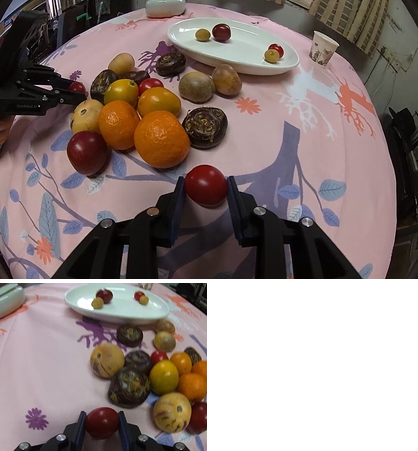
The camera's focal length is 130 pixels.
Q1. For my depth test, please say which of the dark red plum seen at <202, 417> and the pink tablecloth seen at <30, 367> is the farther object.
A1. pink tablecloth

Q2. Report the depth value at the striped yellow pepino melon seen at <173, 412>. Answer in inches. Number only.
A2. 4.0

Q3. What's the 3D distance the dark red cherry tomato seen at <102, 426> to the dark red plum seen at <202, 417> (inches)? Number only.
A3. 4.4

Q4. Quick one: depth of the dark red cherry tomato seen at <102, 426> (inches)? Number only.
A4. 3.7

Q5. Who is nearer to the camera, the spot at <111, 339> or the spot at <32, 292>?
A5. spot at <111, 339>

